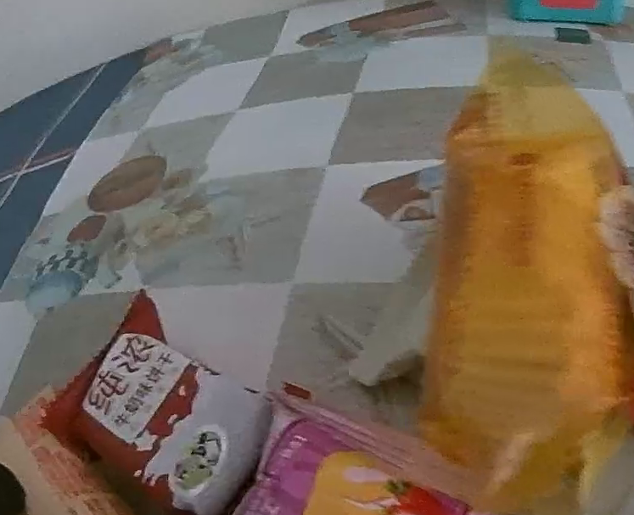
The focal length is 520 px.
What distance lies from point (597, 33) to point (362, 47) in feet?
0.449

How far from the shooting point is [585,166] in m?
0.102

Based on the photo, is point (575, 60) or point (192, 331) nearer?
point (192, 331)

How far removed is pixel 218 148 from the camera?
26.2cm

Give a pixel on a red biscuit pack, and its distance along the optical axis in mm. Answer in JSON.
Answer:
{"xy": [164, 421], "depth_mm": 137}

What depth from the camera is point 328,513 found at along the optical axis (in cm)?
9.7

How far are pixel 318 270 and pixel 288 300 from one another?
1.6 centimetres

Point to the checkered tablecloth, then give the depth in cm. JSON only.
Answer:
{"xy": [372, 94], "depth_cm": 25.6}

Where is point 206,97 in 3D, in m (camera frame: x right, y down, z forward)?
(-0.068, -0.101, 0.307)

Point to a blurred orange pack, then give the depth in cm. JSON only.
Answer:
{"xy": [529, 306], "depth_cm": 8.6}

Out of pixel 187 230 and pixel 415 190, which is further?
pixel 187 230

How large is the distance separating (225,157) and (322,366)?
13.4 centimetres

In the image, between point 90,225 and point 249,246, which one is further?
point 90,225

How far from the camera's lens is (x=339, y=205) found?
20.7cm

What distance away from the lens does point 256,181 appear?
23.4 cm

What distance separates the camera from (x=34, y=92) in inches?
18.71

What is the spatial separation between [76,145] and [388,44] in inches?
8.31

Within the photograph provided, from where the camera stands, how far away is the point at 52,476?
5.15 inches

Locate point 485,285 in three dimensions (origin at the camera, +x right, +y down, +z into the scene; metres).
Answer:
(0.030, 0.004, 0.090)

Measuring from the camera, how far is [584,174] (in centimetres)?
10.1
